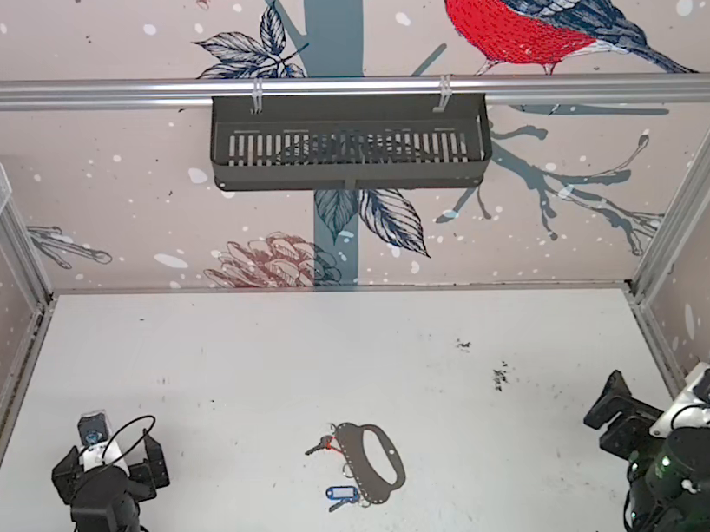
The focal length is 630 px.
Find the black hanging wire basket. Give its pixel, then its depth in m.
(306, 142), 1.107 m
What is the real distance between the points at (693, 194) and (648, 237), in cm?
12.5
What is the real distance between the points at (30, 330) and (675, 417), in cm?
113.0
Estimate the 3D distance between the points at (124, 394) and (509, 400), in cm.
66.4
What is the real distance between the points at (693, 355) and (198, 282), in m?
0.936
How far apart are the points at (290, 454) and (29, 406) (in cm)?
47.0
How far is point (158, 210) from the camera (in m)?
1.158
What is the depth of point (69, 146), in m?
1.064
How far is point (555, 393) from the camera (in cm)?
108.2
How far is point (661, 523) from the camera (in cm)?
58.5
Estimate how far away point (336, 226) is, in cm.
119.9
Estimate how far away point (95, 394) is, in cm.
110.8
